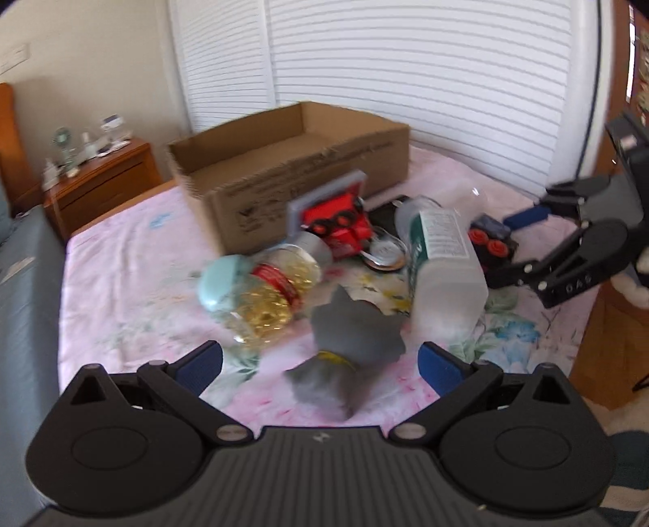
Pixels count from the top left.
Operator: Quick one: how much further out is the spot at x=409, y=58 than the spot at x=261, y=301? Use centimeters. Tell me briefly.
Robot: Around 27.5 centimetres deeper.
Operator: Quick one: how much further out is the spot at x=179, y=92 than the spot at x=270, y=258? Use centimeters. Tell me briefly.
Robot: Around 100.0 centimetres deeper.
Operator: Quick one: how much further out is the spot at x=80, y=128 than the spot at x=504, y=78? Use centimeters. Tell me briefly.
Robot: Around 55.8 centimetres deeper.
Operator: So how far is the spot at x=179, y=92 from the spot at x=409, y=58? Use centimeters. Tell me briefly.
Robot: Around 125.8 centimetres, point to point.
